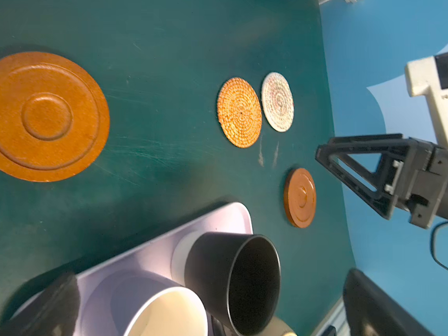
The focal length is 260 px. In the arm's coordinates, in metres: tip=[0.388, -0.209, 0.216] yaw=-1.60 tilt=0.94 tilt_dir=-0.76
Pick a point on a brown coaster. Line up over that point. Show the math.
Brown coaster: at (37, 101)
Where the gripper would land: (57, 223)
Gap right in the picture ≈ -0.027 m
Gap up in the picture ≈ 0.099 m
Picture right, in the arm's axes = (cos(yaw), sin(yaw)) = (cos(-1.60), sin(-1.60)) = (-0.029, -1.000)
Picture up, in the arm's axes = (-sin(yaw), cos(yaw)) = (1.000, -0.029)
Move = gap right * picture right + gap up * picture up = -0.027 * (-0.029, -1.000) + 0.099 * (1.000, -0.029) = (0.100, 0.024) m
Goal = tip + move = (0.388, -0.209) + (0.100, 0.024) = (0.488, -0.185) m
Distance to move = sqrt(0.100^2 + 0.024^2) = 0.103 m
Already lined up (within 0.02 m)? 0.103 >= 0.02, so no
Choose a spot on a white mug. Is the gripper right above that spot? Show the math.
White mug: at (139, 306)
Where the gripper would land: (57, 223)
Gap right in the picture ≈ 0.041 m
Gap up in the picture ≈ -0.053 m
Picture right, in the arm's axes = (cos(yaw), sin(yaw)) = (cos(-1.60), sin(-1.60)) = (-0.029, -1.000)
Picture up, in the arm's axes = (-sin(yaw), cos(yaw)) = (1.000, -0.029)
Move = gap right * picture right + gap up * picture up = 0.041 * (-0.029, -1.000) + (-0.053) * (1.000, -0.029) = (-0.054, -0.039) m
Goal = tip + move = (0.388, -0.209) + (-0.054, -0.039) = (0.334, -0.248) m
Distance to move = sqrt((-0.054)^2 + (-0.039)^2) = 0.067 m
Lined up (within 0.02 m)? 0.067 >= 0.02, so no
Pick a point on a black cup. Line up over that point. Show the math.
Black cup: at (241, 293)
Where the gripper would land: (57, 223)
Gap right in the picture ≈ 0.182 m
Gap up in the picture ≈ -0.084 m
Picture right, in the arm's axes = (cos(yaw), sin(yaw)) = (cos(-1.60), sin(-1.60)) = (-0.029, -1.000)
Picture up, in the arm's axes = (-sin(yaw), cos(yaw)) = (1.000, -0.029)
Move = gap right * picture right + gap up * picture up = 0.182 * (-0.029, -1.000) + (-0.084) * (1.000, -0.029) = (-0.089, -0.180) m
Goal = tip + move = (0.388, -0.209) + (-0.089, -0.180) = (0.299, -0.389) m
Distance to move = sqrt((-0.089)^2 + (-0.180)^2) = 0.201 m
Already lined up (within 0.02 m)? 0.201 >= 0.02, so no
